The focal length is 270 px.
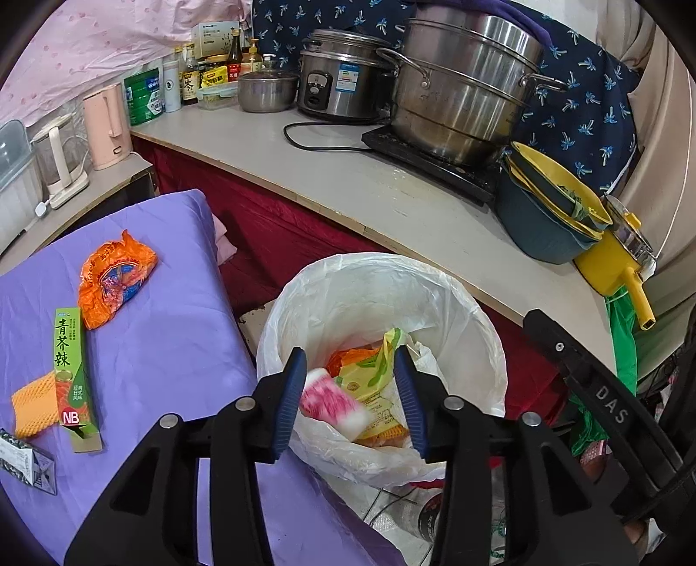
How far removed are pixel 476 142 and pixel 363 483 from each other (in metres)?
0.530

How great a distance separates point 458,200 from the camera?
0.448 m

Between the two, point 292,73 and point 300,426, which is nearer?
point 300,426

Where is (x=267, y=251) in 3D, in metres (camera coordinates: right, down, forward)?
(-0.206, -0.079, 0.653)

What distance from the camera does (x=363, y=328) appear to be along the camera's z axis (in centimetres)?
41.3

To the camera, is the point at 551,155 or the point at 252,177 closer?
the point at 252,177

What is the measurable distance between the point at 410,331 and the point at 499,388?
0.556ft

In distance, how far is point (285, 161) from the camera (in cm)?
43.3

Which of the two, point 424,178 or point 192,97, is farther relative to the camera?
point 192,97

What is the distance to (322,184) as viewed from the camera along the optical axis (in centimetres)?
39.5

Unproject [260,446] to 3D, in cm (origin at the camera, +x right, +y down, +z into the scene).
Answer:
(-2.5, 4.6, 6.2)

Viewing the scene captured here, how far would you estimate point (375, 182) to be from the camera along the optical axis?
0.428 metres

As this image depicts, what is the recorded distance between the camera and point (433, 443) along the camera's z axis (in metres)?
0.063

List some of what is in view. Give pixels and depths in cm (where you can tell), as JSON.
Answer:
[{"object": "orange foam net", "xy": [33, 403]}, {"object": "green box", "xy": [72, 375]}, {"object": "orange wrapper", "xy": [115, 279]}, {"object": "white tissue", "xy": [424, 357], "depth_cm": 32.8}, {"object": "pink-and-white paper cup", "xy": [333, 405], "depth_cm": 26.3}, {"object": "rice cooker", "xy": [339, 83], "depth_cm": 51.7}]

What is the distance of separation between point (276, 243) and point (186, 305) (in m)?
0.366

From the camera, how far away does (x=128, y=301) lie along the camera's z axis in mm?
244

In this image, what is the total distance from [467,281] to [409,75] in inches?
14.55

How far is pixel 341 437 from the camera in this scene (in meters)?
0.189
